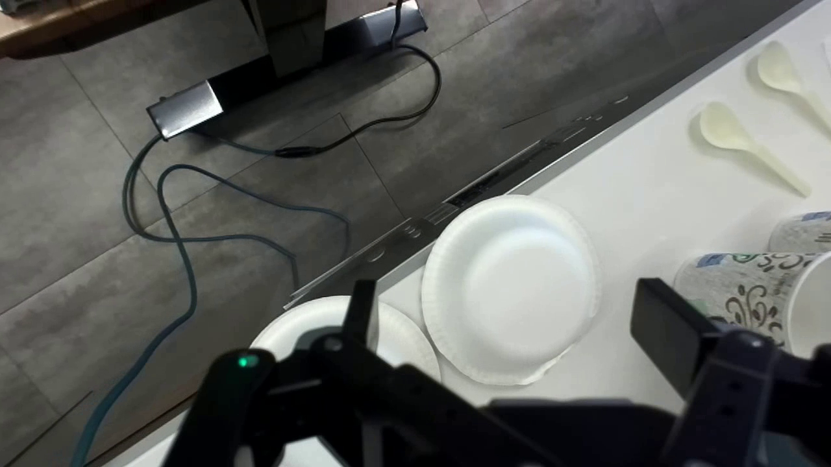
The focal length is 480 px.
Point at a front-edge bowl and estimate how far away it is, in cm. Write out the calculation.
Position in the image: (513, 285)
Opposite edges: (440, 353), (576, 222)
Apparent size = √((576 - 440)² + (353 - 222)²) = 189 px
True size ≈ 14.7 cm
Depth = focal length × true size / apparent size = 480 × 14.7 / 189 = 37.3 cm
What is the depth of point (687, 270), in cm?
40.7
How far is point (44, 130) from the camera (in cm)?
100.9
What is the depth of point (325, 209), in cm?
114.2
